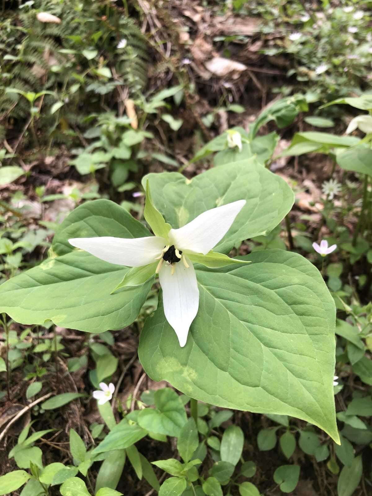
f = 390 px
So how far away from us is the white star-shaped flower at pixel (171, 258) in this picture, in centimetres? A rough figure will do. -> Around 19 cm
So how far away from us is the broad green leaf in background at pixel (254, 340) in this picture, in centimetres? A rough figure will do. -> Around 18 cm
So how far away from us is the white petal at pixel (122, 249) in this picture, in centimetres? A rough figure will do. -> Around 18 cm
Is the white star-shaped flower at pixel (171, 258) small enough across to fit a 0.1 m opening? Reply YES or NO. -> YES
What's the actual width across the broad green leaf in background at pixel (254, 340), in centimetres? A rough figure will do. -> Around 9 cm
